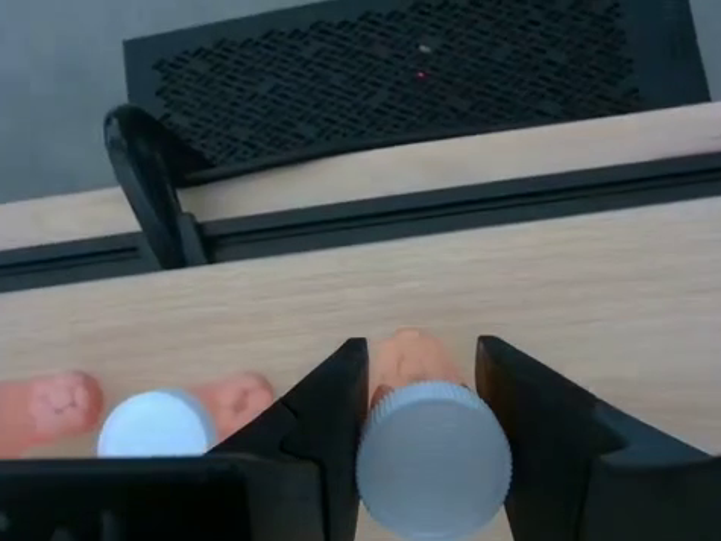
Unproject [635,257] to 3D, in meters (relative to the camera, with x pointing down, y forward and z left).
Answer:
(-0.004, 0.164, -0.093)

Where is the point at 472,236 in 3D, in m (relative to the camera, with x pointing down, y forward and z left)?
(-0.012, 0.170, -0.039)

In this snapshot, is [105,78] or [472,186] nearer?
[472,186]

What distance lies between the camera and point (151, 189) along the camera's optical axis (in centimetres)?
19.6

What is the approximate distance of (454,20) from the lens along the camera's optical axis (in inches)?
20.32

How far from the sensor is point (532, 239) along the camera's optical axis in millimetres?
167

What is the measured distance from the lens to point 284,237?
0.674ft

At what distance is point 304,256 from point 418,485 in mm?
112

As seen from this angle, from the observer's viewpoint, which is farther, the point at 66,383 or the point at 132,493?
the point at 66,383

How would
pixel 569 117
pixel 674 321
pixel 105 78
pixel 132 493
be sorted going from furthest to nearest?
1. pixel 105 78
2. pixel 569 117
3. pixel 674 321
4. pixel 132 493

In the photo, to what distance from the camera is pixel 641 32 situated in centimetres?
49.3

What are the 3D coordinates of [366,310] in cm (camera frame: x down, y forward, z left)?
(1.4, 17.2, -0.2)

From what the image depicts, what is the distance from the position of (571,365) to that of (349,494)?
11.1 cm

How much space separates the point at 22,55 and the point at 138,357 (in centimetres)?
133.4

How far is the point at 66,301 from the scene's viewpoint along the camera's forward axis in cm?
18.2

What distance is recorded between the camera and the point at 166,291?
0.180 metres

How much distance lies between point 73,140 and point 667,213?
124.1 centimetres

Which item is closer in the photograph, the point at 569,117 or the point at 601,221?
the point at 601,221

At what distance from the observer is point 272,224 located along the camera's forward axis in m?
0.203

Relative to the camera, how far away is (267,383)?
0.566 feet

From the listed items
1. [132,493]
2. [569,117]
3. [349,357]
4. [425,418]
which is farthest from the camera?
[569,117]

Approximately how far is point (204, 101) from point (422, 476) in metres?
0.539

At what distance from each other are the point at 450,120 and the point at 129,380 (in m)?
0.417
